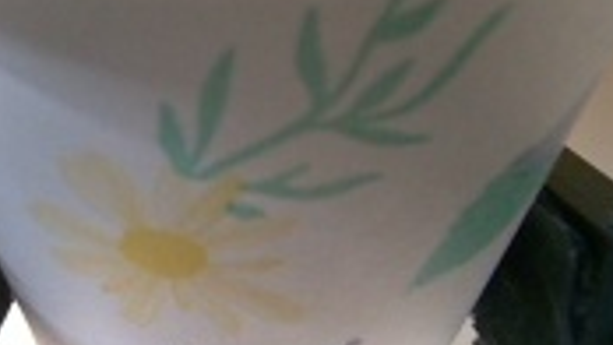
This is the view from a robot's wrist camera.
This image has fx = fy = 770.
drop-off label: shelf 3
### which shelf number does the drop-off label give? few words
Shelf 3

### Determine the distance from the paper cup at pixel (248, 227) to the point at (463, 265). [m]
0.022m

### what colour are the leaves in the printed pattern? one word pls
Green

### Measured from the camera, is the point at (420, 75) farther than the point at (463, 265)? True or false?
false

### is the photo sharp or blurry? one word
Blurry

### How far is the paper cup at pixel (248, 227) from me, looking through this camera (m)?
0.057m

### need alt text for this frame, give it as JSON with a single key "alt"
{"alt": "Blurry close-up of a pale surface decorated with a yellow flower and green leaves"}

